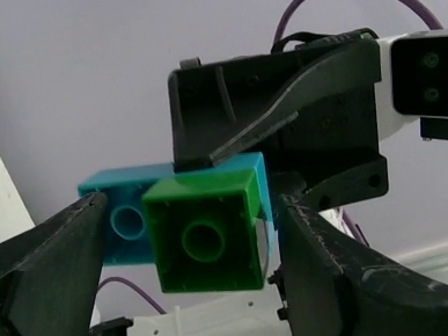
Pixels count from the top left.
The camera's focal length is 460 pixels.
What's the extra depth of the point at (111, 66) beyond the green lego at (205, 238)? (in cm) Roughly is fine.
By about 55 cm.
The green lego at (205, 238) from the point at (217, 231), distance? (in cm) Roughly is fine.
approx 1 cm
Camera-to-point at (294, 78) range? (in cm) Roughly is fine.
19 cm from the camera.
